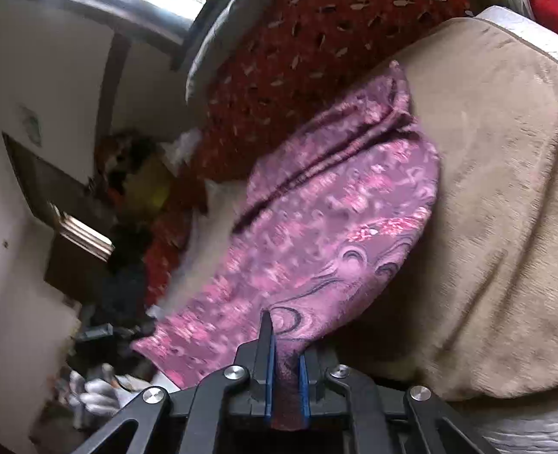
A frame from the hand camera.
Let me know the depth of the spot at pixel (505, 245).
5.2 inches

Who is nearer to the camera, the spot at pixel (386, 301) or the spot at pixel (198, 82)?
the spot at pixel (386, 301)

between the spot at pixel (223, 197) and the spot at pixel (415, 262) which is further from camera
the spot at pixel (223, 197)

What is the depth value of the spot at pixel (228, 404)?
2.5 inches

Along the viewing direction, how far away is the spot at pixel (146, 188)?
45.3 inches

